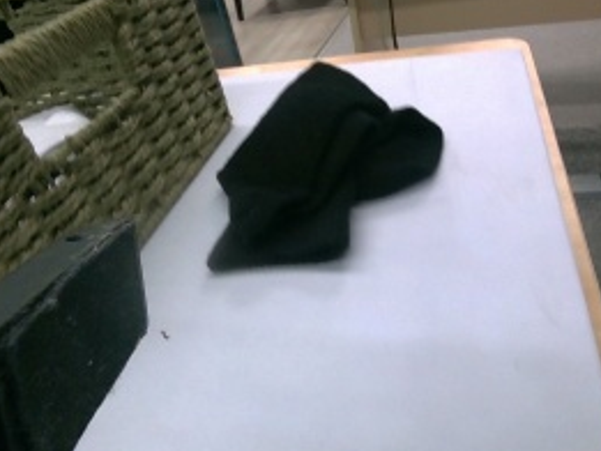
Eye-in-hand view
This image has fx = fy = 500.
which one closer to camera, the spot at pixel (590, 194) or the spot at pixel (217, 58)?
It looks like the spot at pixel (590, 194) is nearer.
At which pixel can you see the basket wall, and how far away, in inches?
(5, 150), 8.2 in
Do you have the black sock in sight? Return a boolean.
true
